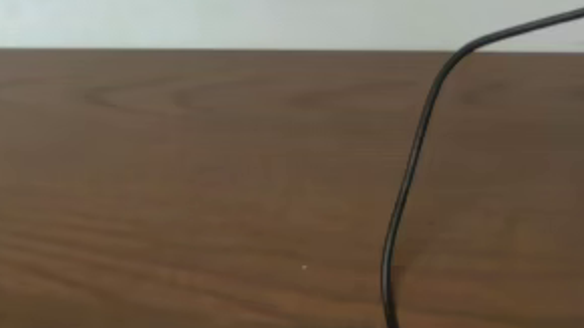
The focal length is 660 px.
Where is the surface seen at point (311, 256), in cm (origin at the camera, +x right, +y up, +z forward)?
(1.1, -5.2, 37.5)

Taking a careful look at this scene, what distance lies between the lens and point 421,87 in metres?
0.541

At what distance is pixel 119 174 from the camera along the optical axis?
0.469 meters

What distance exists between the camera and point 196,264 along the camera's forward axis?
1.241 ft

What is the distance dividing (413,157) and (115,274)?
209 millimetres

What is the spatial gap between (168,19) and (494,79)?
1.027ft

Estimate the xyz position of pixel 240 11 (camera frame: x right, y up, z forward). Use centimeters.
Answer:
(-4.9, 14.7, 62.0)

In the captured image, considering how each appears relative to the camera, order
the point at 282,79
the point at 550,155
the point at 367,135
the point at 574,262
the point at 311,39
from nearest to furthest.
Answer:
the point at 574,262, the point at 550,155, the point at 367,135, the point at 282,79, the point at 311,39

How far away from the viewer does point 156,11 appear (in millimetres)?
635

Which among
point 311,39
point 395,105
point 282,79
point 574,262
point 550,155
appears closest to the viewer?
point 574,262

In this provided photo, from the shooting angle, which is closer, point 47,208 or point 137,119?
point 47,208

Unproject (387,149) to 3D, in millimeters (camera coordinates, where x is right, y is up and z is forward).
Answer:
(67, 10, 464)

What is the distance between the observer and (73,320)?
347mm

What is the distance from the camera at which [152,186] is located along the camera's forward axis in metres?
0.450

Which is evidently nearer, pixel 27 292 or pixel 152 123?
pixel 27 292

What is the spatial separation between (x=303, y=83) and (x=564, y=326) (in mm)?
312

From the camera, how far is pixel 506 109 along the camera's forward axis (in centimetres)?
49.6

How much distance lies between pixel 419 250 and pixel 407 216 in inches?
1.29

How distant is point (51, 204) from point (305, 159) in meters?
0.178

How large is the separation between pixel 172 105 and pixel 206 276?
222mm

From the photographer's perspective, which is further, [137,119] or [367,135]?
[137,119]

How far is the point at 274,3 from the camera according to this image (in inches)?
23.96

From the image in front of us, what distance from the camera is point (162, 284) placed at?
366 millimetres
